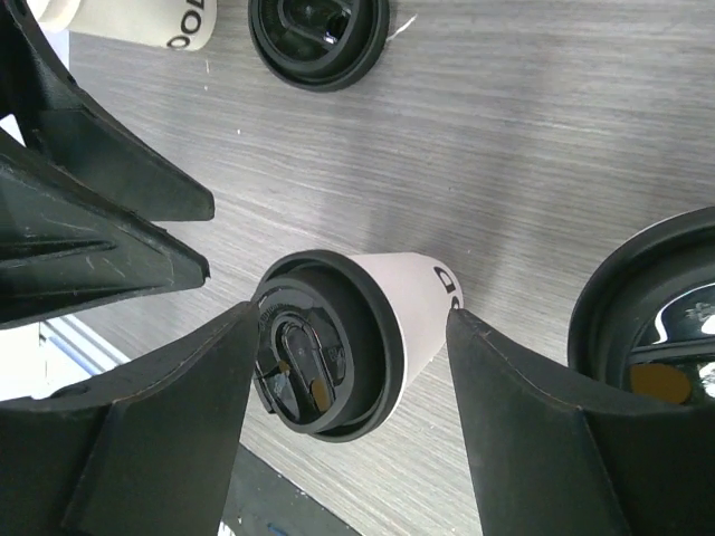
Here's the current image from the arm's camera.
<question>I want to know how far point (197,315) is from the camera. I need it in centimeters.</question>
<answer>Approximately 43.2 centimeters.</answer>
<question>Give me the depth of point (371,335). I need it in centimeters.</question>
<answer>18.0 centimeters, roughly.</answer>
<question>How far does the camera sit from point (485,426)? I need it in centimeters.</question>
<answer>Maybe 10.4 centimeters.</answer>
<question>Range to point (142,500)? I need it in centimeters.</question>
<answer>I'd say 7.3 centimeters.</answer>
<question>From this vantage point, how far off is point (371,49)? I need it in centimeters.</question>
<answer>27.0 centimeters, roughly.</answer>
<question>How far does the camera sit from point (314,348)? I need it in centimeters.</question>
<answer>It's 18.5 centimeters away.</answer>
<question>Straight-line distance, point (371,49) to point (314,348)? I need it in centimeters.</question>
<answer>The distance is about 19.1 centimeters.</answer>
